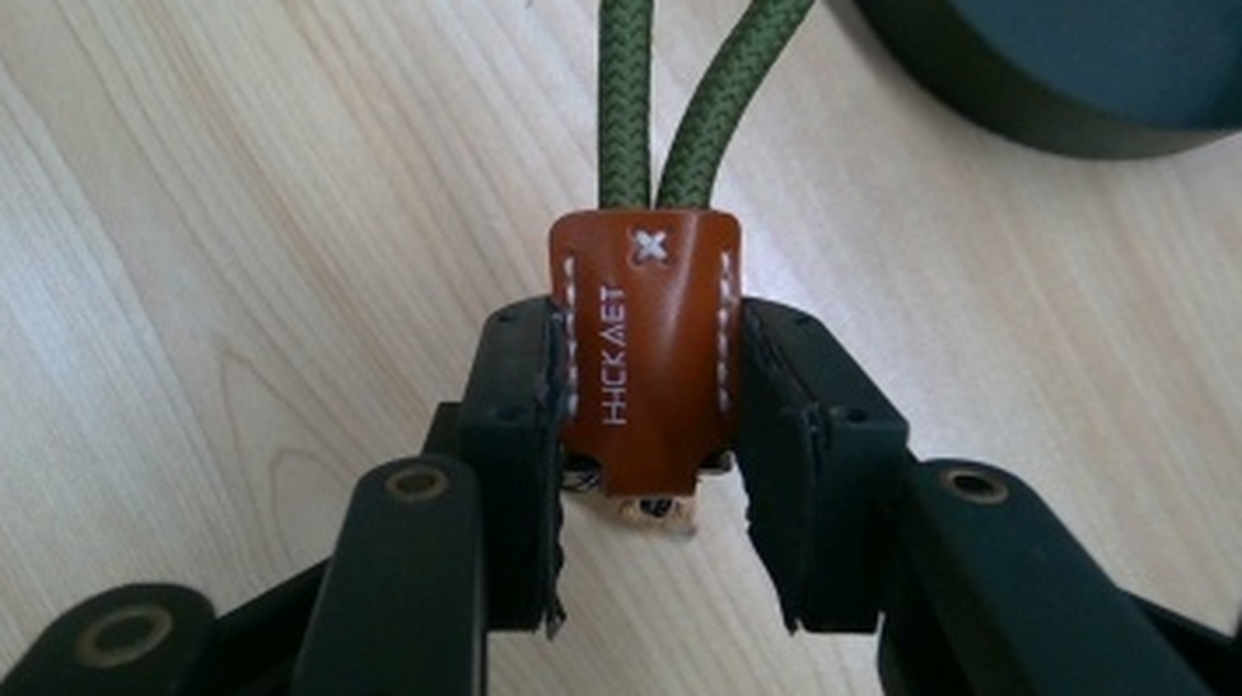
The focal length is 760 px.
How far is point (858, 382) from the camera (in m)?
0.081
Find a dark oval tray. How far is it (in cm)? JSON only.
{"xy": [1107, 22], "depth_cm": 19.8}
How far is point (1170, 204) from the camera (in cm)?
19.8
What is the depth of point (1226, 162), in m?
0.199
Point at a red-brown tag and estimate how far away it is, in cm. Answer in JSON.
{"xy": [641, 264], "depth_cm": 9.4}
